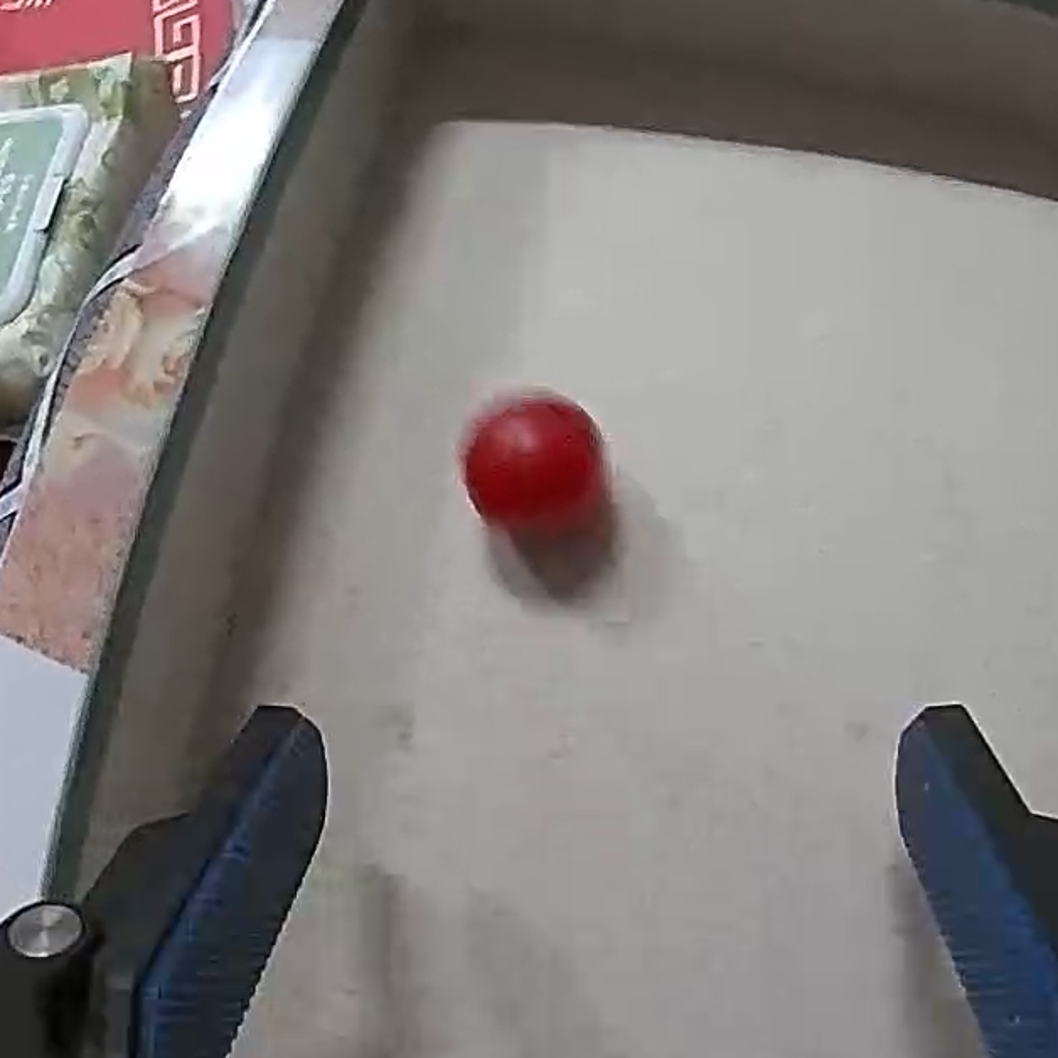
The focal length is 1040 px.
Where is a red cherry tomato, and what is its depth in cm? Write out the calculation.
Pixel: (531, 452)
Endpoints: (462, 464), (603, 464)
Size in pixels = 603 − 462 = 141 px
Physical size ≈ 2.0 cm
Distance = focal length × physical size ÷ size in pixels = 1040 × 2.0 ÷ 141 = 14.8 cm
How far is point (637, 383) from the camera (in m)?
0.16
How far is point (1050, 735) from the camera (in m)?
0.14
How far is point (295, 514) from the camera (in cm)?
15.9
